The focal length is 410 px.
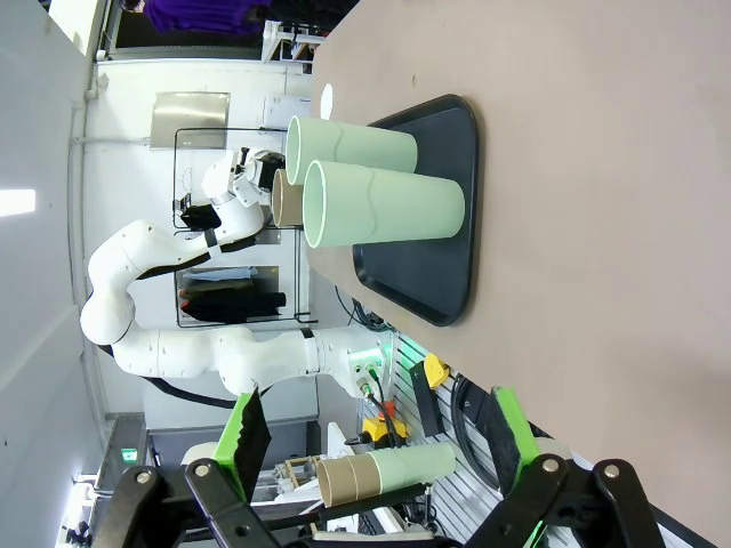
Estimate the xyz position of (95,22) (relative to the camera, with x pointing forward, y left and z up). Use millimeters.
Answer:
(2961, 2844, 2702)

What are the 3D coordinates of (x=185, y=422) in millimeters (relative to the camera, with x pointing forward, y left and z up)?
(4049, 2027, -1519)

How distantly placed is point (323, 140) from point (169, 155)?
3.91 metres

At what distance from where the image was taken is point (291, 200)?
1.885 feet

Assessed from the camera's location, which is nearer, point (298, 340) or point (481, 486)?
point (481, 486)

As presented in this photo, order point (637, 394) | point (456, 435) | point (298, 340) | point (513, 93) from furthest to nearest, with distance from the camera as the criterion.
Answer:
point (298, 340) > point (456, 435) > point (513, 93) > point (637, 394)

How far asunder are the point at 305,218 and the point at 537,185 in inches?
9.37

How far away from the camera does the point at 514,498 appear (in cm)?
8.4

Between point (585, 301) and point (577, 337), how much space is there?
3.0 centimetres

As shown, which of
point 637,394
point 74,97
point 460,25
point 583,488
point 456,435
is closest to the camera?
point 583,488

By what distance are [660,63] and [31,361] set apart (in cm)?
347.7

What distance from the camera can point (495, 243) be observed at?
0.39 metres

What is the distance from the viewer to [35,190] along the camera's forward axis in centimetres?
242.9

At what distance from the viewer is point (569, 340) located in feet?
1.01

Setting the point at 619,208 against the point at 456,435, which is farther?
the point at 456,435

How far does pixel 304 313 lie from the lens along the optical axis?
4.26 meters

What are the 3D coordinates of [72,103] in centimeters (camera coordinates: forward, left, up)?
(290.7, 280.7, 170.0)

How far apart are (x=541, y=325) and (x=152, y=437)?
4791 mm

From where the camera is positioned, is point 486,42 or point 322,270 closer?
point 486,42

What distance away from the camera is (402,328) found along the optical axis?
0.59 m

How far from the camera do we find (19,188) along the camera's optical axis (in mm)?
2172

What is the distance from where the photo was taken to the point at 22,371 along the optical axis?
2114 mm

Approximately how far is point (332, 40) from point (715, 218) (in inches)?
35.00
